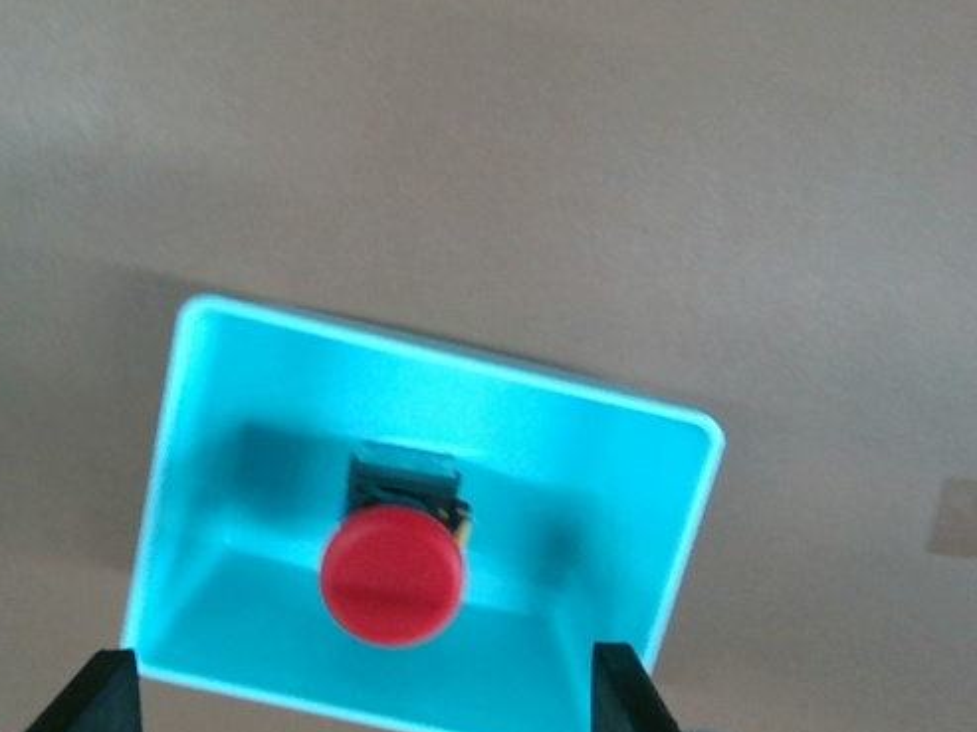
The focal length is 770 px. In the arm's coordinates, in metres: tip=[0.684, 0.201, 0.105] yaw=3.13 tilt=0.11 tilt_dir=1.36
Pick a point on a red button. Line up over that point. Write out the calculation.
Red button: pixel (393, 572)
Going straight down, the gripper lands at: (380, 593)
Offset right in the image ≈ 0.003 m
Offset up in the image ≈ 0.006 m
Image right, in the arm's axes = (cos(yaw), sin(yaw)) = (cos(3.13), sin(3.13)) = (-1.000, 0.012)
Image up, in the arm's axes = (-sin(yaw), cos(yaw)) = (-0.012, -1.000)
Move = offset right × image right + offset up × image up = 0.003 × (-1.000, 0.012) + 0.006 × (-0.012, -1.000) = (-0.003, -0.006) m
New position = tip + move = (0.684, 0.201) + (-0.003, -0.006) = (0.681, 0.195) m
Distance to move = √((-0.003)² + (-0.006)²) = 0.007 m
Lined up before the move (within 0.02 m)? 0.007 < 0.02, so yes
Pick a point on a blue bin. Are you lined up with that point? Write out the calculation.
Blue bin: pixel (585, 479)
Going straight down, the gripper lands at: (380, 593)
Offset right in the image ≈ 0.066 m
Offset up in the image ≈ 0.004 m
Image right, in the arm's axes = (cos(yaw), sin(yaw)) = (cos(3.13), sin(3.13)) = (-1.000, 0.012)
Image up, in the arm's axes = (-sin(yaw), cos(yaw)) = (-0.012, -1.000)
Move = offset right × image right + offset up × image up = 0.066 × (-1.000, 0.012) + 0.004 × (-0.012, -1.000) = (-0.066, -0.003) m
New position = tip + move = (0.684, 0.201) + (-0.066, -0.003) = (0.618, 0.198) m
Distance to move = √((-0.066)² + (-0.003)²) = 0.066 m
Lined up (within 0.02 m)? 0.066 ≥ 0.02, so no
